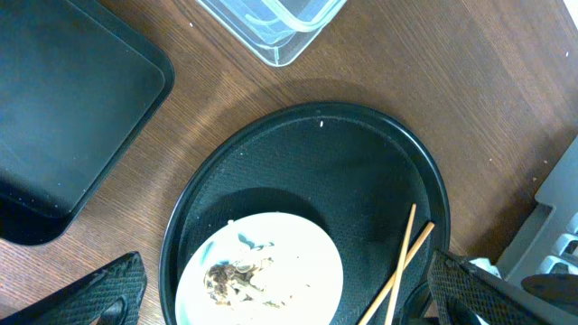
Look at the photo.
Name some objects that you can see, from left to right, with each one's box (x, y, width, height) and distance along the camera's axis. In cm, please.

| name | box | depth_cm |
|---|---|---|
| black rectangular tray | [0, 0, 174, 245] | 25.6 |
| round black tray | [159, 103, 291, 222] | 35.6 |
| white plate | [175, 212, 168, 113] | 33.7 |
| clear plastic container | [198, 0, 149, 67] | 29.4 |
| wooden chopstick | [358, 222, 76, 103] | 39.9 |
| wooden chopstick | [385, 204, 31, 121] | 40.2 |

